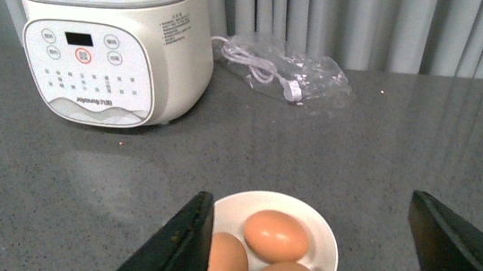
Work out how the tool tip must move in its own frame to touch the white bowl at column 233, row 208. 46 millimetres to the left, 150 millimetres down and 153 millimetres forward in the hand's frame.
